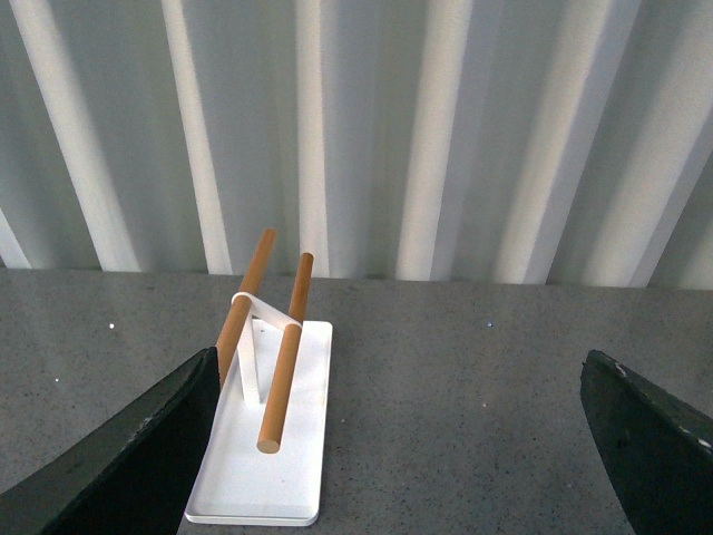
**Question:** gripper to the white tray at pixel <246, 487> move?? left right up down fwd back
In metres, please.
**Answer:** 0.101 m to the left, then 0.274 m down, then 0.156 m forward

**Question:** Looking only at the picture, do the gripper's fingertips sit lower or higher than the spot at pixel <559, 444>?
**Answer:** higher

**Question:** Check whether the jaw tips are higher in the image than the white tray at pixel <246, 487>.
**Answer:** yes

